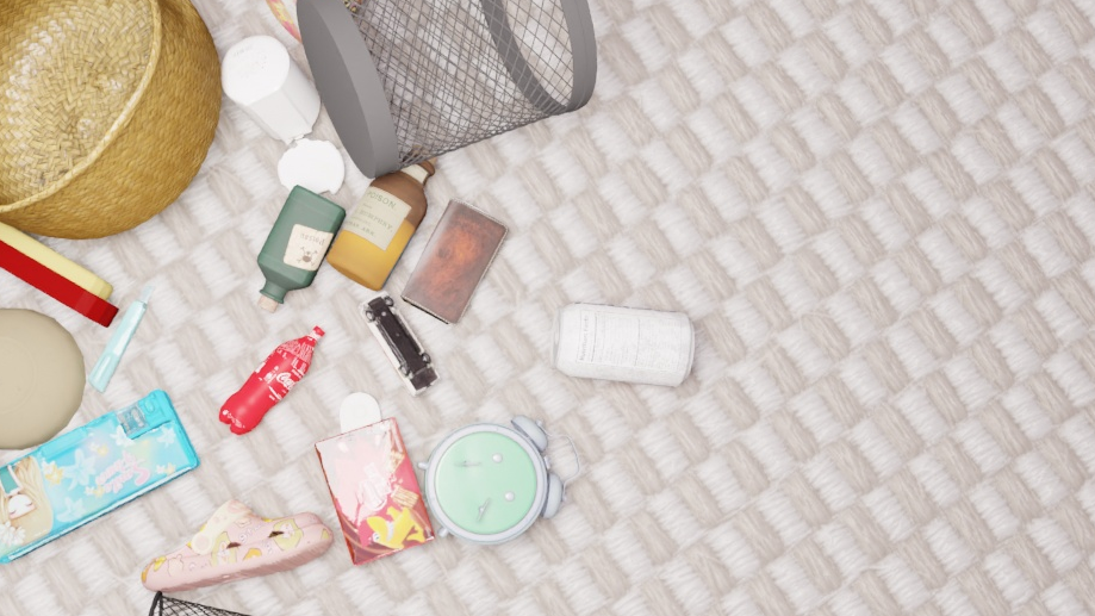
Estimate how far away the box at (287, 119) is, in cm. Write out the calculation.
Edges: (239, 41), (334, 193)
Physical size ≈ 18.8 cm
Size in the image = √((334 − 239)² + (193 − 41)²) = 179 px
Focal length ≈ 1090 px
Distance from the camera = focal length × physical size / size in the image = 1090 × 18.8 / 179 = 114.5 cm
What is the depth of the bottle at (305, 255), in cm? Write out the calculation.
Edges: (322, 196), (265, 308)
Physical size ≈ 13.2 cm
Size in the image = √((322 − 265)² + (308 − 196)²) = 126 px
Distance from the camera = focal length × physical size / size in the image = 1090 × 13.2 / 126 = 114.2 cm
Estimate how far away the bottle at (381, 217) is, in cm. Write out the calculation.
Edges: (431, 160), (358, 284)
Physical size ≈ 15.1 cm
Size in the image = √((431 − 358)² + (284 − 160)²) = 144 px
Distance from the camera = focal length × physical size / size in the image = 1090 × 15.1 / 144 = 114.3 cm
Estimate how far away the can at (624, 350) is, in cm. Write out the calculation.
Edges: (556, 338), (694, 352)
Physical size ≈ 14.4 cm
Size in the image = √((694 − 556)² + (352 − 338)²) = 139 px
Distance from the camera = focal length × physical size / size in the image = 1090 × 14.4 / 139 = 112.9 cm
